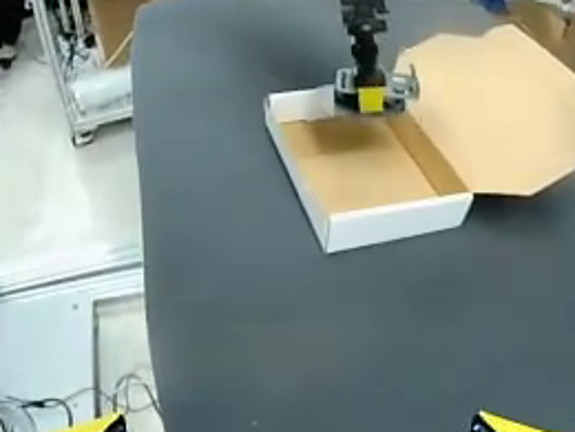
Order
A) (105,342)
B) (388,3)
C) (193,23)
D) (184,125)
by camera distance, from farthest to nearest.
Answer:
(105,342) > (388,3) > (193,23) > (184,125)

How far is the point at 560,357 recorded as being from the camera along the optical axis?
12.77 inches

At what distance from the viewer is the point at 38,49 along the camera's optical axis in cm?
243.2

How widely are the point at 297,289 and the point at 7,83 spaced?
2525 millimetres

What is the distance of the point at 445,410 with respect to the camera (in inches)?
11.69

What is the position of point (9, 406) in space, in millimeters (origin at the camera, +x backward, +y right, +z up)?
(-895, -665, -431)

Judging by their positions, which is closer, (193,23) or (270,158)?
(270,158)

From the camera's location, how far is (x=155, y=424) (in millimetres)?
982

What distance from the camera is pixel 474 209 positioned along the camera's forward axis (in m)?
0.440

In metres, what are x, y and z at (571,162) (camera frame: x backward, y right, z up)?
(-0.366, 0.257, 0.054)

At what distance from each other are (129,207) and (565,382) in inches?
55.81

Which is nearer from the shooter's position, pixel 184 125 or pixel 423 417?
pixel 423 417

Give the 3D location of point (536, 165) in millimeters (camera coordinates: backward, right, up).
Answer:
(-384, 227, 51)

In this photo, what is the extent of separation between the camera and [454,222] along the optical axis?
0.418 meters

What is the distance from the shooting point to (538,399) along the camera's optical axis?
300 millimetres

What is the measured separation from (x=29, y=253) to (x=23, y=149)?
63.4 centimetres

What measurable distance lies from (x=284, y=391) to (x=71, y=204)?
4.672 feet

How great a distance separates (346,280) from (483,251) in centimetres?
13.6

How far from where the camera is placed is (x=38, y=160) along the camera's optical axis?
1.689 metres

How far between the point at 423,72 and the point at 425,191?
0.518 ft

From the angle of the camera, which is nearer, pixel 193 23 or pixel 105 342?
pixel 193 23

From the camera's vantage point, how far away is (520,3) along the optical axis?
82.67 inches

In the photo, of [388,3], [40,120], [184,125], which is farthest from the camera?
[40,120]
